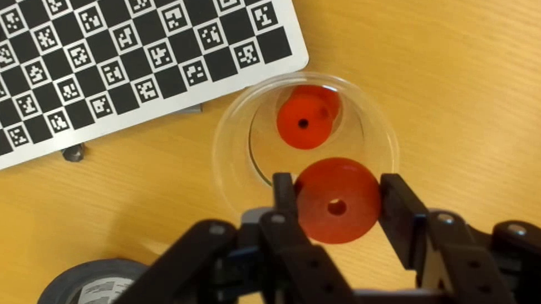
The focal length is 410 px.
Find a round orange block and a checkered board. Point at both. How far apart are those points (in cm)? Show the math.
Round orange block: pixel (335, 185), depth ≈ 16.5 cm
Checkered board: pixel (139, 26), depth ≈ 28.8 cm
Gap across the image ≈ 15.3 cm
Depth gap = 28.8 - 16.5 = 12.3 cm
Distance = √(gap across the image² + depth gap²) = √(15.3² + 12.3²) = 19.6 cm
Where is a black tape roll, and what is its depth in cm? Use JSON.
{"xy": [55, 303], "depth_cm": 30.8}
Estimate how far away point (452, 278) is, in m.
0.092
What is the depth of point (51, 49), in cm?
30.4
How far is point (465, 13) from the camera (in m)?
0.272
